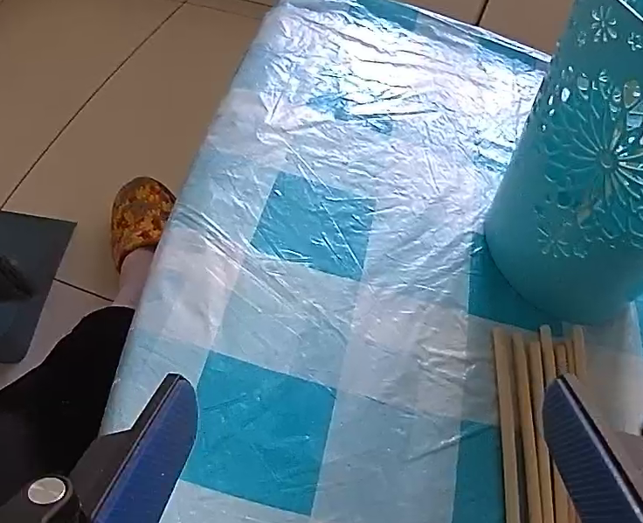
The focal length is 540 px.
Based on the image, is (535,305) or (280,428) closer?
(280,428)

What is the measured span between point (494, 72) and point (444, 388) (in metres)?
0.28

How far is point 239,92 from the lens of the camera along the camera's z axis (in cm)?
31.8

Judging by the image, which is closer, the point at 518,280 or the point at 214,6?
the point at 518,280

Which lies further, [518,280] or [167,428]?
[518,280]

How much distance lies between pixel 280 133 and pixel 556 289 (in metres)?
0.17

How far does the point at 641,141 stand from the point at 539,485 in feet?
0.49

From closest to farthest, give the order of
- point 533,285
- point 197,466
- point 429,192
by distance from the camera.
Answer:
point 197,466
point 533,285
point 429,192

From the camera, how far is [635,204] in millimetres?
191

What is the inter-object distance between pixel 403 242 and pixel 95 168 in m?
0.70

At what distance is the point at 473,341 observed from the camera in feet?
0.81

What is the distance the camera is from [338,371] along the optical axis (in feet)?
0.74

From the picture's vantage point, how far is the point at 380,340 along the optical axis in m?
0.24

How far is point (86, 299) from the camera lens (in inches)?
27.11

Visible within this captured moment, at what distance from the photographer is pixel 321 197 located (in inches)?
11.11

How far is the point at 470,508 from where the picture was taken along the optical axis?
197 millimetres

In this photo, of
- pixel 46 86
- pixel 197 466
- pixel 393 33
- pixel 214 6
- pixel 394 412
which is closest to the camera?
pixel 197 466

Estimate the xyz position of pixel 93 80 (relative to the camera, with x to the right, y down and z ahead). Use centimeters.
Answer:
(-45.0, -34.3, 94.0)

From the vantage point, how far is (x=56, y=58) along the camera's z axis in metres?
0.96

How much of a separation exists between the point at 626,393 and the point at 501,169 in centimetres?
16.0

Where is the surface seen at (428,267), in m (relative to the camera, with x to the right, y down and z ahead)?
(0.054, 0.003, 0.270)

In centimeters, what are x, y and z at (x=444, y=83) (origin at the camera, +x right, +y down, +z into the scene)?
(8.8, -12.9, 36.7)

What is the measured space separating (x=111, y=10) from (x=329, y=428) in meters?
1.20
